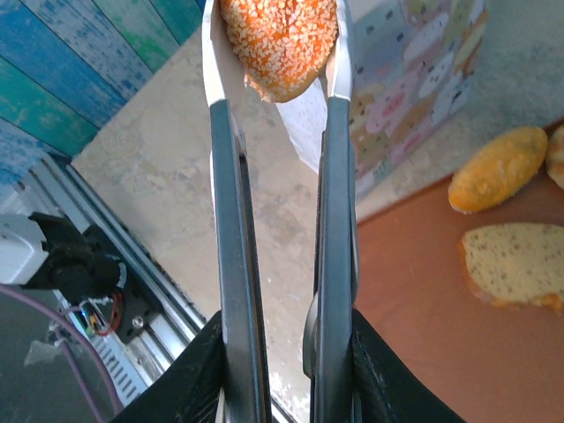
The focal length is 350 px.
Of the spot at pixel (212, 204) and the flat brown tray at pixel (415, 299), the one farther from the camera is the spot at pixel (212, 204).
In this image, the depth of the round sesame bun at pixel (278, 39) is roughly 5.5 inches.
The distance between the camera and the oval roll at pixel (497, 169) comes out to 14.3 inches.
